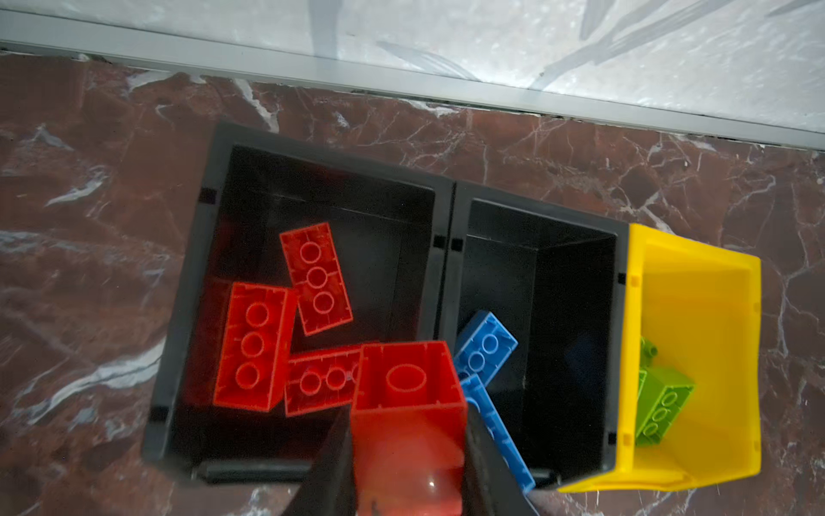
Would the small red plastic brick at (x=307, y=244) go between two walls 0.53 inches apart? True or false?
False

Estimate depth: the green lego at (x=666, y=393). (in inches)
I'd say 8.8 inches.

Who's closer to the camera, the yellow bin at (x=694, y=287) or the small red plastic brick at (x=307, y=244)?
Looks like the small red plastic brick.

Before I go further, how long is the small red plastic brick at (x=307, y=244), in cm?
I'd guess 6.4 centimeters.

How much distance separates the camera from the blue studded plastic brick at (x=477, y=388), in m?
Close to 0.190 meters.

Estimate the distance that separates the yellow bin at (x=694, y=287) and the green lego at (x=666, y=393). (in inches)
~3.2 inches

